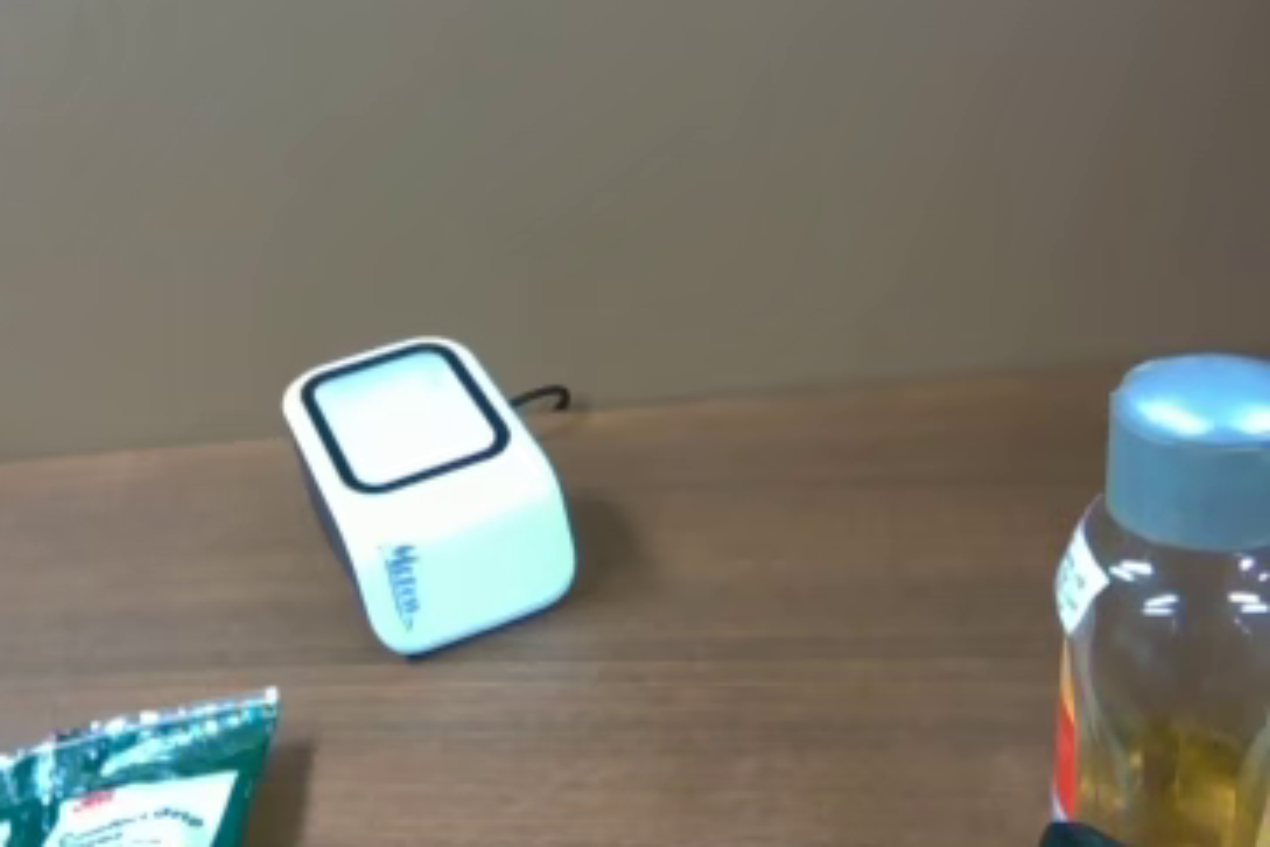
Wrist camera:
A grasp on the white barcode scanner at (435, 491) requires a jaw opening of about 9 centimetres.
